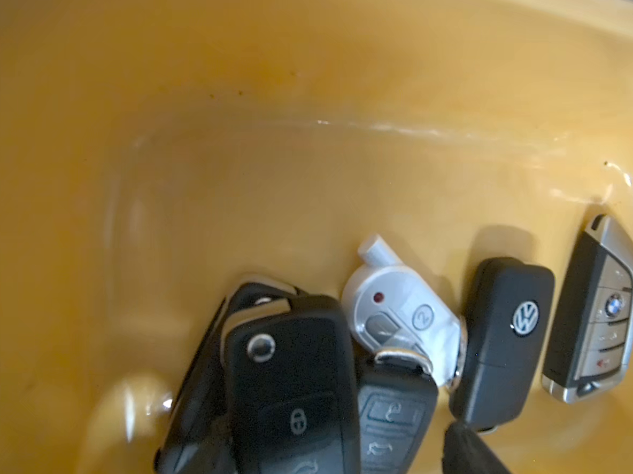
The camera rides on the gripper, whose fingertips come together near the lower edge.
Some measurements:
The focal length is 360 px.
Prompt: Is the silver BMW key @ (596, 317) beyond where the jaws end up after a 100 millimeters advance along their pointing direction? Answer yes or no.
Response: no

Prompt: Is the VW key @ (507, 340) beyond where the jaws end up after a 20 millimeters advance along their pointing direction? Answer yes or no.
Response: yes

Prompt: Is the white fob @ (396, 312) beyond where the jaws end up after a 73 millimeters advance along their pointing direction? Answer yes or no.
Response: no

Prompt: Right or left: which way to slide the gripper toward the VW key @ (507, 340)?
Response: right

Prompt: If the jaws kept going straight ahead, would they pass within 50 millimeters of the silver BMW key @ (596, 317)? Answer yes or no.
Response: no

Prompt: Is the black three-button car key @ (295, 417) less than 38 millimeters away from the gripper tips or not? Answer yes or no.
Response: yes

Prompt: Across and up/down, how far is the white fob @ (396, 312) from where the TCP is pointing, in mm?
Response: right by 20 millimeters, up by 20 millimeters

